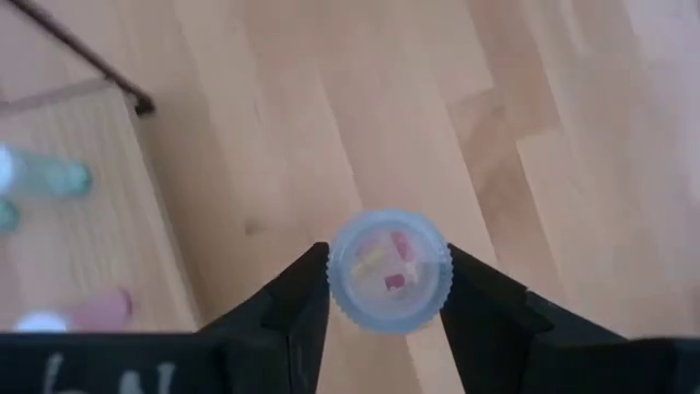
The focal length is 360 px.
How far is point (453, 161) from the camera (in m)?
0.298
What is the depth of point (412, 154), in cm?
29.6
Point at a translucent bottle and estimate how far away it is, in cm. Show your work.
Pixel: (389, 271)
Opposite edges: (328, 271), (452, 271)
Size in the image = 452 − 328 = 124 px
Actual size ≈ 3.1 cm
Distance = focal length × actual size ÷ size in the image = 360 × 3.1 ÷ 124 = 9.0 cm
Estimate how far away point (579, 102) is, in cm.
30.9
